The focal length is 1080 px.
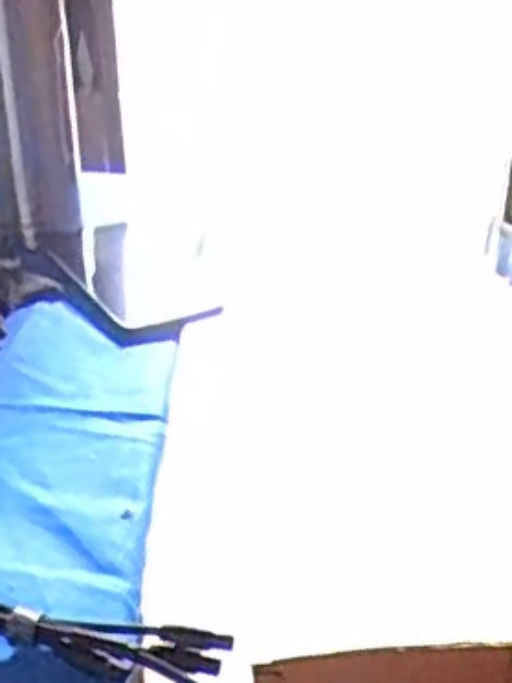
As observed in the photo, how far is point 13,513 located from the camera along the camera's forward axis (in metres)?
0.544

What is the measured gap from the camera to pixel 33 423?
624mm

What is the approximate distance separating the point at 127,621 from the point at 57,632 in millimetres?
32

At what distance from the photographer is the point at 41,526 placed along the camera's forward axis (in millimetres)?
535

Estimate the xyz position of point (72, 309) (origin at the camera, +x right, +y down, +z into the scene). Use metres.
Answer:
(-0.122, -0.020, 0.739)

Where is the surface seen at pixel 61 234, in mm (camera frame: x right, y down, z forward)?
(-145, -78, 836)

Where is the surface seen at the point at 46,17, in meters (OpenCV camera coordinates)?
(-0.144, -0.222, 0.793)

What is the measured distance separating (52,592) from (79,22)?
1.560 ft

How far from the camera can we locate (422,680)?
1.051m

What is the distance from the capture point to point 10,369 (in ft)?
2.187

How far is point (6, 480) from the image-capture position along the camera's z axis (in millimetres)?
569

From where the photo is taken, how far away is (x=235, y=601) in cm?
221.7

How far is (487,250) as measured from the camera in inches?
82.35

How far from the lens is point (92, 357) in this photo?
68.2 cm

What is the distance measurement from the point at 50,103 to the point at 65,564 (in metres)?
0.412

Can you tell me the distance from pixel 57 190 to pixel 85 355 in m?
0.187
